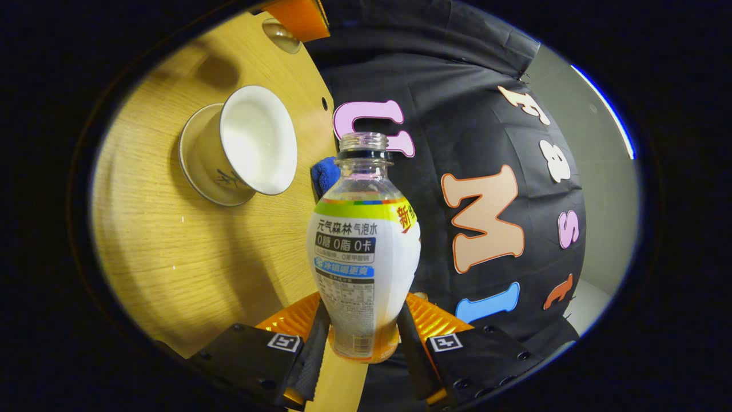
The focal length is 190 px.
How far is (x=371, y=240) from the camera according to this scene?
0.248ft

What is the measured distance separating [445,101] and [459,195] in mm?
560

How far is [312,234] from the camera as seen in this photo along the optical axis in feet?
0.27

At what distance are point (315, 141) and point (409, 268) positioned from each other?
487 mm

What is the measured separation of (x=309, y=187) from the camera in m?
0.38

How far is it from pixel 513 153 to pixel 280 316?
1029 mm

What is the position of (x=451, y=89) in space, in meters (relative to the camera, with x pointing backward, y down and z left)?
(-0.698, -0.729, -0.453)

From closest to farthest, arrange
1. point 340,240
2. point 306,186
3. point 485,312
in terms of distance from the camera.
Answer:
point 340,240
point 306,186
point 485,312

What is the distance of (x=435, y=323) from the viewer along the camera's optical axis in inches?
3.27

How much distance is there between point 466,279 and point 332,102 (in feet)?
3.64

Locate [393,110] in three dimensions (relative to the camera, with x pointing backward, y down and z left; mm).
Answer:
(-740, -531, -129)

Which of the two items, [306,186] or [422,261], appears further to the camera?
[422,261]

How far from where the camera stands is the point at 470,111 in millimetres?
693

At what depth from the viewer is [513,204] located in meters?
0.63

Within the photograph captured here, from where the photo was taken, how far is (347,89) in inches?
28.12

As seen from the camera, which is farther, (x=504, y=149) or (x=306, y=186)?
(x=504, y=149)

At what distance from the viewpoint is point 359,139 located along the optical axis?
0.09m

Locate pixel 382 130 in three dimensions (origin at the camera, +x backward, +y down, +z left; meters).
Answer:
(-0.764, -0.416, -0.074)

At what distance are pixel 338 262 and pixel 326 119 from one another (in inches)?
26.74

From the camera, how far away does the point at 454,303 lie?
68.3 cm

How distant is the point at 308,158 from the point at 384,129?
1.657 feet

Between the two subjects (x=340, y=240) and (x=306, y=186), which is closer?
(x=340, y=240)

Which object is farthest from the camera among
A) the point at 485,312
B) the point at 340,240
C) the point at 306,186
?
the point at 485,312
